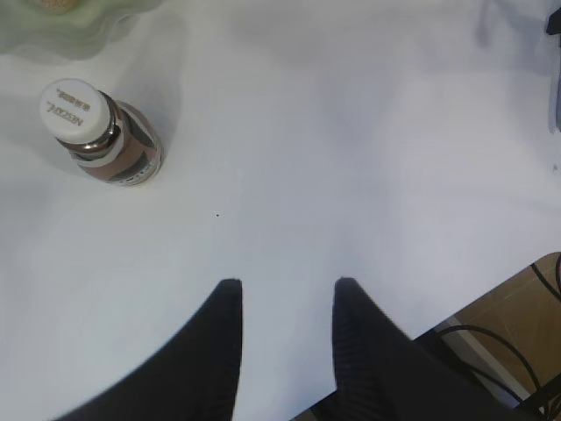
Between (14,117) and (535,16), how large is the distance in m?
0.51

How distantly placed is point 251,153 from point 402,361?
33.3 cm

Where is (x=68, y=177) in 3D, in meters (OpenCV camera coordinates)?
(-0.183, -0.016, 0.374)

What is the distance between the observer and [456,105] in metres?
0.43

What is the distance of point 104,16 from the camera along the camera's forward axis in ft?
1.23

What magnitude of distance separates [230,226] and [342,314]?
29.6 cm

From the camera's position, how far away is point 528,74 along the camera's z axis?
449 mm

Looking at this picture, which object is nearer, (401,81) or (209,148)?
(209,148)

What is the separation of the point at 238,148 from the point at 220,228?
2.96 inches

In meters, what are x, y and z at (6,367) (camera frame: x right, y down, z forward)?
(-0.226, 0.141, 0.358)

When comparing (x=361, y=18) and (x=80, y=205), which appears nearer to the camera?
(x=80, y=205)

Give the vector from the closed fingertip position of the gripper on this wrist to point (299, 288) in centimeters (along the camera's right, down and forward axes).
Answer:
(1.5, 5.5, 28.0)

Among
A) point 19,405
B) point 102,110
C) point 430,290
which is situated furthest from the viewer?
point 430,290

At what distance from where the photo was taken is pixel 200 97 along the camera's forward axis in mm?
395

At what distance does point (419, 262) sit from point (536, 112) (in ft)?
0.66

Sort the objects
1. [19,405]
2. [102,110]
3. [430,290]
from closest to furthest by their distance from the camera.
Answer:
[102,110], [19,405], [430,290]

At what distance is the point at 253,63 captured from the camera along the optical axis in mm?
404

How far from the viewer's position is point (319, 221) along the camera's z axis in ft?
1.33

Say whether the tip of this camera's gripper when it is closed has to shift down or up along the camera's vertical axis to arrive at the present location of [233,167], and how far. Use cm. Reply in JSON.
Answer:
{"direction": "up", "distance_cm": 5.7}

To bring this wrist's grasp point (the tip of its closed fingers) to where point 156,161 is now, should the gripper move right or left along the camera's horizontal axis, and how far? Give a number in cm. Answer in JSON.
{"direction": "left", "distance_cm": 10.2}

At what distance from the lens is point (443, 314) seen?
1.384ft

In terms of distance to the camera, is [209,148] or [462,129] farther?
[462,129]

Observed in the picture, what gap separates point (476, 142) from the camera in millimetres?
436

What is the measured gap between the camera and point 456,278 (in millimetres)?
426

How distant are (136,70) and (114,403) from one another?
368 millimetres

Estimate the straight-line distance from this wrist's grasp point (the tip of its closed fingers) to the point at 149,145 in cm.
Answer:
22.3

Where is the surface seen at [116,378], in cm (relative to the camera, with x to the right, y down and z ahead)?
(-14.1, 15.6, 37.1)
